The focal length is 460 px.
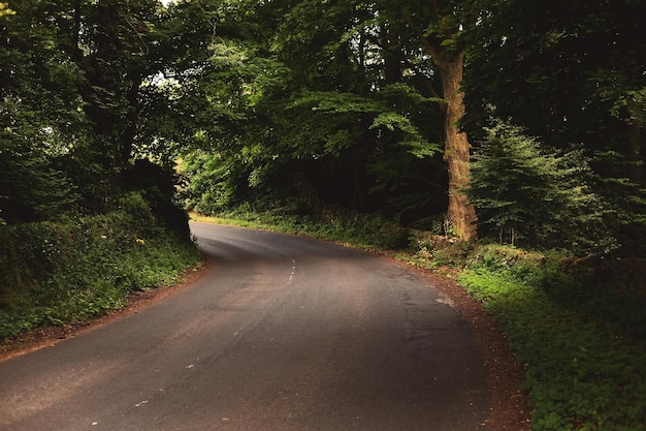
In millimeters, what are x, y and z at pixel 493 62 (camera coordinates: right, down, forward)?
(2805, -2508, 7586)

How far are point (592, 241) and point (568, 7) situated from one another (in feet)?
33.1

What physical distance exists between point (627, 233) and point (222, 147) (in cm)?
1560

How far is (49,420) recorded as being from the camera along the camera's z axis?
530cm

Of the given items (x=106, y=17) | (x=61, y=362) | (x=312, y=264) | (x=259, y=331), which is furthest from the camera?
(x=312, y=264)

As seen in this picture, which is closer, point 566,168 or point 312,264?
point 566,168

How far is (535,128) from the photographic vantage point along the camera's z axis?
380 inches

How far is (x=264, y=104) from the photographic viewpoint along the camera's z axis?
63.7 feet

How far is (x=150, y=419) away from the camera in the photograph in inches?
207

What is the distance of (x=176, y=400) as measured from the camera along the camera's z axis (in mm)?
5738

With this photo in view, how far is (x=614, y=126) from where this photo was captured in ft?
51.5

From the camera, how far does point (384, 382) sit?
6.20 m

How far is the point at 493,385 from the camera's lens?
6.07m

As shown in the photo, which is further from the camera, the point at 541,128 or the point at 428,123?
the point at 428,123

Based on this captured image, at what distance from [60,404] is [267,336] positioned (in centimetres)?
349

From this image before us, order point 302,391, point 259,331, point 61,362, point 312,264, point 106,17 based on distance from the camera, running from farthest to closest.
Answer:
point 312,264 > point 106,17 > point 259,331 > point 61,362 > point 302,391

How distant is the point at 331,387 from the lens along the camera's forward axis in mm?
6090

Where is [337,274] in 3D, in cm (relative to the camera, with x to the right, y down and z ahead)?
(47, 186, 1460)

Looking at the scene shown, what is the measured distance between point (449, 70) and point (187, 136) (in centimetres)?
978

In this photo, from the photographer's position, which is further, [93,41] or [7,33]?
[93,41]

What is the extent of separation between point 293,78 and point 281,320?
1306 cm

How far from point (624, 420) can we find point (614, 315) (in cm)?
324

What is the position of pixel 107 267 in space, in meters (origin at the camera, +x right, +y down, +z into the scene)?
(-5.56, 1.33, 11.94)
